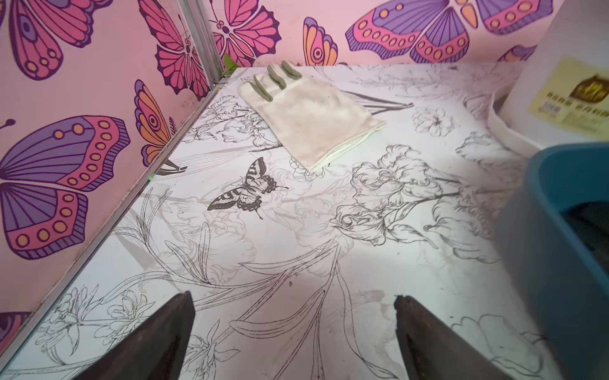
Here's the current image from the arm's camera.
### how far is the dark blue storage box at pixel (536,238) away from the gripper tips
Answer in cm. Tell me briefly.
About 16.2 cm straight-line.

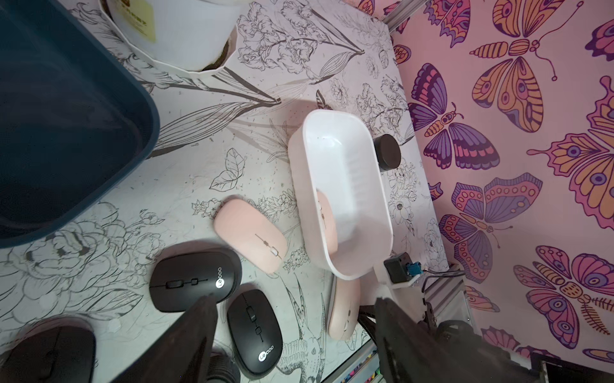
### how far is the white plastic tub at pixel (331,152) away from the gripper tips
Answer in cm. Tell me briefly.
About 35.5 cm straight-line.

